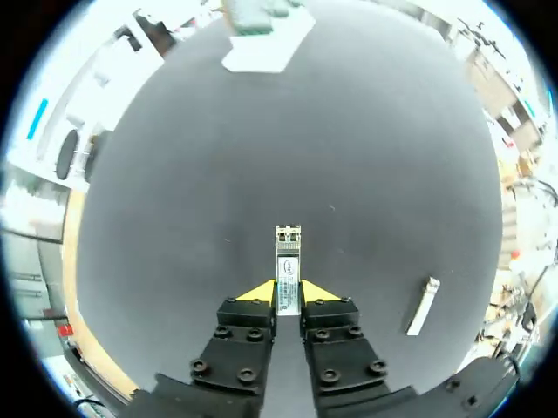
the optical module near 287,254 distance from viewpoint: 0.104 m
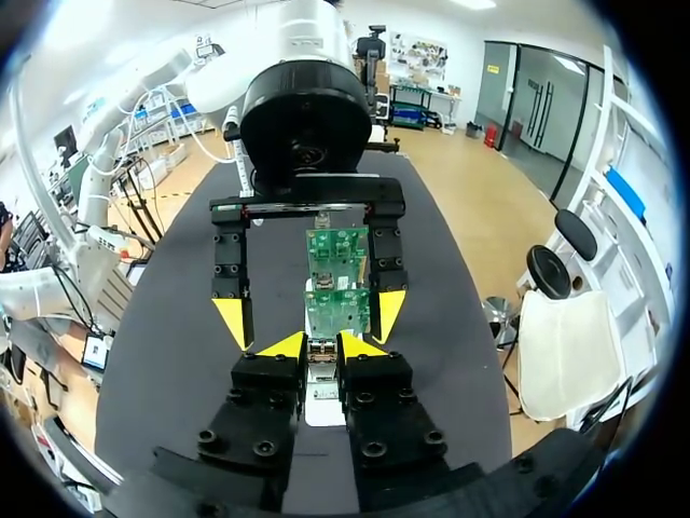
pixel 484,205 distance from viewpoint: 1.762 m
